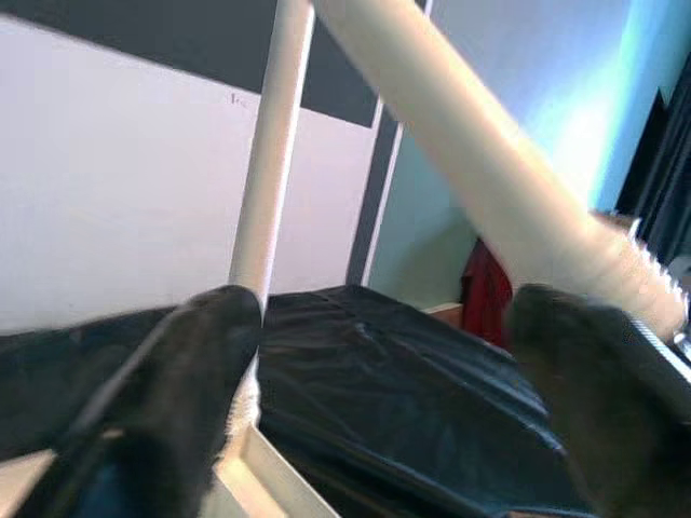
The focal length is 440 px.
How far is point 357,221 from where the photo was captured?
998 mm

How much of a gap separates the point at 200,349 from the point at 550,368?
64 mm

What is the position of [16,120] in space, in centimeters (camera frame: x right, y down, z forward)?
(-34.5, -14.4, 45.4)

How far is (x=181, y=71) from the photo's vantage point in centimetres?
56.3

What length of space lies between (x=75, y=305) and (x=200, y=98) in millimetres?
316

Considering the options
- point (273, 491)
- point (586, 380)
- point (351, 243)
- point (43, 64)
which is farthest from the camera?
point (351, 243)

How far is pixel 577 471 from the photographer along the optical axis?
74 millimetres

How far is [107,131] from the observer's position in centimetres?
52.2

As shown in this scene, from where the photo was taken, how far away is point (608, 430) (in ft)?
0.223

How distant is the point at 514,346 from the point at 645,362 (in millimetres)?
31

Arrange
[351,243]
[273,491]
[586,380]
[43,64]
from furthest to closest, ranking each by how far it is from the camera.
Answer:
[351,243], [43,64], [273,491], [586,380]

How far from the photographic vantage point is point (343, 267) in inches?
39.49

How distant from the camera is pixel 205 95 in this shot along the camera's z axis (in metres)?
0.605

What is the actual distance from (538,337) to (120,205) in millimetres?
582

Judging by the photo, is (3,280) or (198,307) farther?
(3,280)

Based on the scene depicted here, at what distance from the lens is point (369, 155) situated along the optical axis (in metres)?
0.958

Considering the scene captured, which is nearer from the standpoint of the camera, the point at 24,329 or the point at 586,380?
the point at 586,380

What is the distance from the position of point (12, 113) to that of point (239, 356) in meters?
0.517

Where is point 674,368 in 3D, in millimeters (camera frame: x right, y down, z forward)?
(47, 16, 64)

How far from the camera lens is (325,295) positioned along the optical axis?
0.834 metres

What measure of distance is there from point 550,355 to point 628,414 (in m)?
0.019

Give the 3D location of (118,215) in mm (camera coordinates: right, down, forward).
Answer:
(-295, -55, 560)

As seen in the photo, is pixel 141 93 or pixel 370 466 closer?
pixel 370 466
